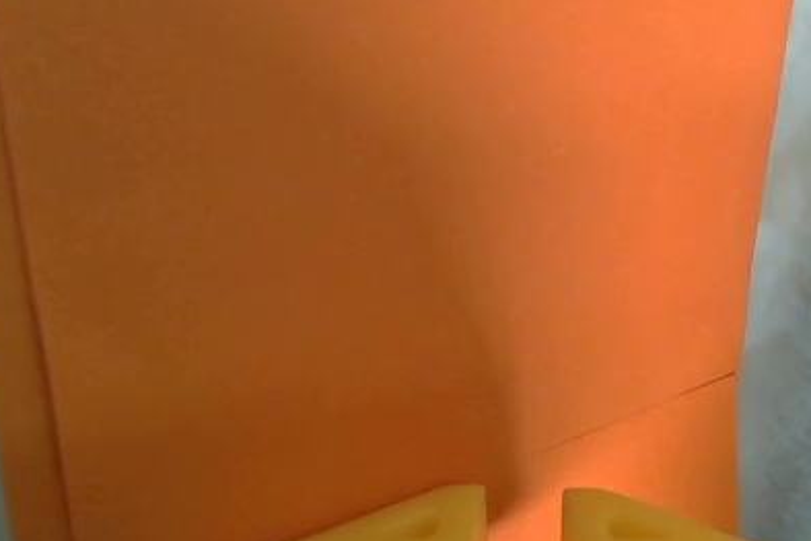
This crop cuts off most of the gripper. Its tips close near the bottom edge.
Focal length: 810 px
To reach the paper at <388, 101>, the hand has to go left.
